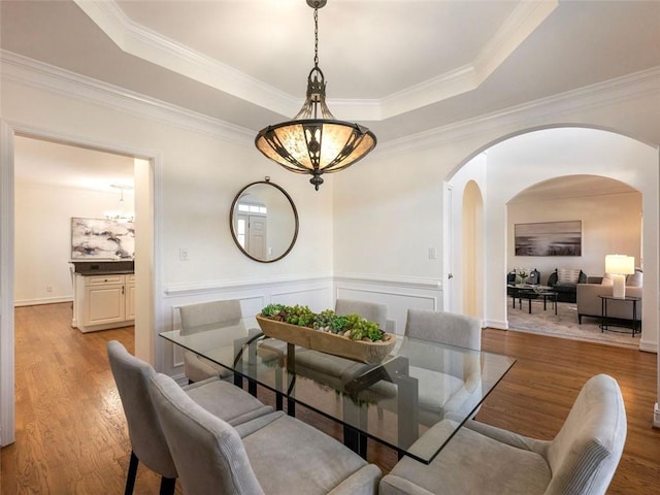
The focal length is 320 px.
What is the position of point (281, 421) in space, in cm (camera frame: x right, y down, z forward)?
(-23, 81, 148)

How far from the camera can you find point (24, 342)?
4.21m

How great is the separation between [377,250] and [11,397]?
3299 millimetres

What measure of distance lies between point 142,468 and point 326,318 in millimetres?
1399

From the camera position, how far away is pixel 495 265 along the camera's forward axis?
504 centimetres

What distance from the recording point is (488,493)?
1039 mm

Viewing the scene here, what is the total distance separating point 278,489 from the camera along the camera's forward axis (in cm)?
107

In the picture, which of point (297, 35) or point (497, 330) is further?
point (497, 330)

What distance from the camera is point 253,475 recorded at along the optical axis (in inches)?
33.6

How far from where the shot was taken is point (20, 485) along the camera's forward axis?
1.72 metres

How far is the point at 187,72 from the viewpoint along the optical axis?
7.48ft

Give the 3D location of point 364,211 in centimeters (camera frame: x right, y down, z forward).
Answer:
(43, -44, 391)

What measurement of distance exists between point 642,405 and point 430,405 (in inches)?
98.0

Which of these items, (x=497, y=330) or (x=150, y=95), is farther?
(x=497, y=330)

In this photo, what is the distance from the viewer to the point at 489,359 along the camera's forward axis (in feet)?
6.15

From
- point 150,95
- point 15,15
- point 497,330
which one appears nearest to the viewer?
point 15,15

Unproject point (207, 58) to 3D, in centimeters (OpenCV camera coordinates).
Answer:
(-89, -138, 231)

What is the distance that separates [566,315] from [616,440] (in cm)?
648

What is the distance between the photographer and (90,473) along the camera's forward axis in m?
1.82

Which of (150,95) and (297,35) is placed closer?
(297,35)

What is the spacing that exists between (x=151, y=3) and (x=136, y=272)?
8.06ft

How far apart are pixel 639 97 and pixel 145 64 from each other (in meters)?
3.43

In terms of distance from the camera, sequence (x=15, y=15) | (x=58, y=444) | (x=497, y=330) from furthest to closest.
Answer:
(x=497, y=330), (x=58, y=444), (x=15, y=15)
